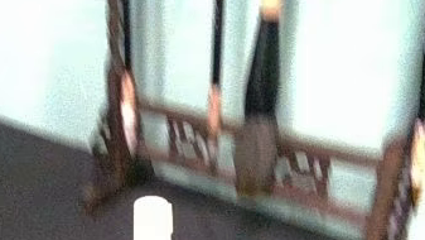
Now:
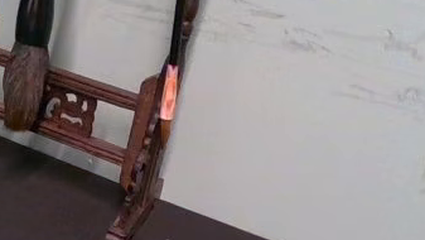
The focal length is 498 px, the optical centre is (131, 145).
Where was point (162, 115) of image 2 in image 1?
[412, 175]
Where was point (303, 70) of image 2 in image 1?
out of view
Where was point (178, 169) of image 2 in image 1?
out of view
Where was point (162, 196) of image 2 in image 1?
out of view
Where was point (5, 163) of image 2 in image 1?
[233, 224]
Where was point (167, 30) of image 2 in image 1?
[400, 79]
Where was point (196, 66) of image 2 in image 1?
out of view
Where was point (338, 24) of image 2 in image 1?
out of view
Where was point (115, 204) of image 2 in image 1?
out of view
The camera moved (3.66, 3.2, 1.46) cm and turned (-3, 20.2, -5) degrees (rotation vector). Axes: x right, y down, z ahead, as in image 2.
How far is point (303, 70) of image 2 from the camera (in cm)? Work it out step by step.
Same point in image 1: out of view, so can't triangulate
Estimated depth ≈ 35.7 cm
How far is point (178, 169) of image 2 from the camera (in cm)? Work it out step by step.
Same point in image 1: out of view, so can't triangulate
Estimated depth ≈ 42.2 cm
